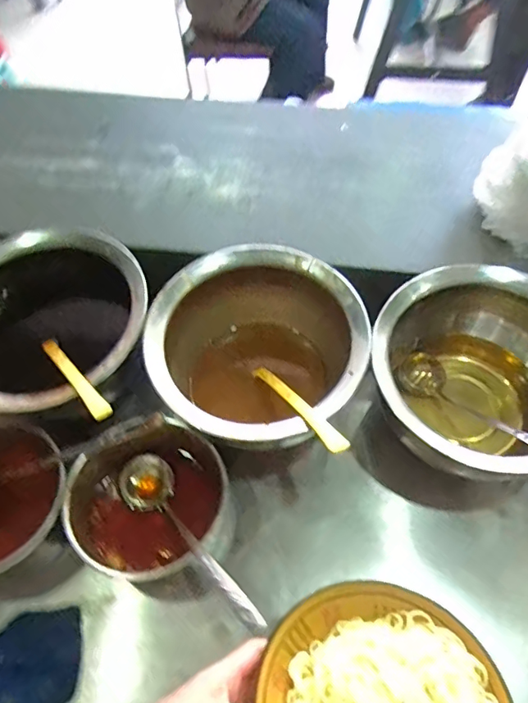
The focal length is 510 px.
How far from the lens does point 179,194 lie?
0.735 m

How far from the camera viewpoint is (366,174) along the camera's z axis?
0.748 meters

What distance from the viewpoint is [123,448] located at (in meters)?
0.584

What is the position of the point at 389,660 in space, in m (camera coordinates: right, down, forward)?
(0.090, 0.221, 0.366)

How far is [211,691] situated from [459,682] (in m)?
0.170

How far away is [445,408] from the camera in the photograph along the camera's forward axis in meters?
0.677

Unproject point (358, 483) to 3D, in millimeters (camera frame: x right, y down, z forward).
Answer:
(121, 169, 653)

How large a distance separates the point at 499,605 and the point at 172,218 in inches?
24.87

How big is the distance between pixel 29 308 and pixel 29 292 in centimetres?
3.9

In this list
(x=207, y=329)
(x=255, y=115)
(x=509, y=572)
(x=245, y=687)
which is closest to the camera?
(x=245, y=687)

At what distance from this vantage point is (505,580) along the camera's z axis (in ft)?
1.940

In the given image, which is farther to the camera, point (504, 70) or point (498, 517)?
point (504, 70)

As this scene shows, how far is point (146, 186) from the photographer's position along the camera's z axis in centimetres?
74.8

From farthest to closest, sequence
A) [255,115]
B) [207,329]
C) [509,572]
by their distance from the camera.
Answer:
[255,115], [207,329], [509,572]

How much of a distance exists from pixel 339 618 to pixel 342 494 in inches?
9.88

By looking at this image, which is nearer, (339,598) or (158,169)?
(339,598)

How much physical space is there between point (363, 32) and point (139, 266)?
7.676 ft

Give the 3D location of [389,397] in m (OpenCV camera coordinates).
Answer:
(0.140, 0.051, 0.570)

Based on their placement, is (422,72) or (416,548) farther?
(422,72)

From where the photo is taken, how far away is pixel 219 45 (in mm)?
1867

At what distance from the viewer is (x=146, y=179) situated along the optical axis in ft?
2.474

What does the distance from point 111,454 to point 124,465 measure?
40 mm

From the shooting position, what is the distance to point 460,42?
1.942m
